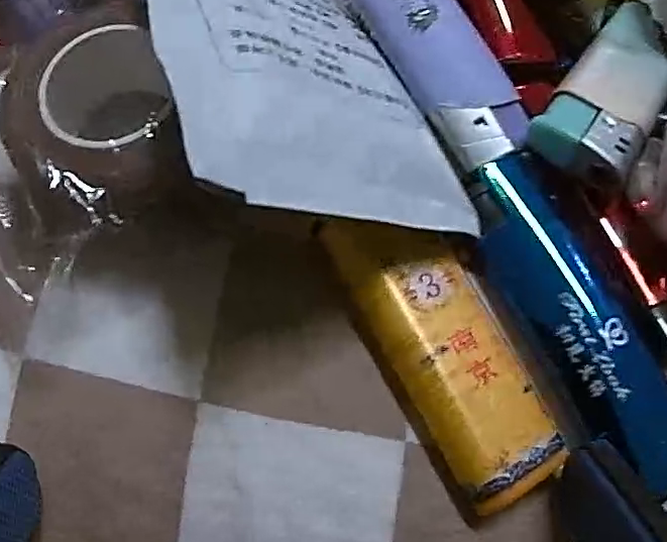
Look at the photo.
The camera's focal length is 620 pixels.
**depth of point column 636, row 184**
4.9 inches

**distance from camera to point column 411, row 248?**
4.7 inches

**Is point column 355, row 479 nearer than 3 inches to the camera or not?**
No

**depth of point column 561, row 117**
5.0 inches

**Any idea how far point column 411, row 248 is from point column 117, row 313?**
2.4 inches

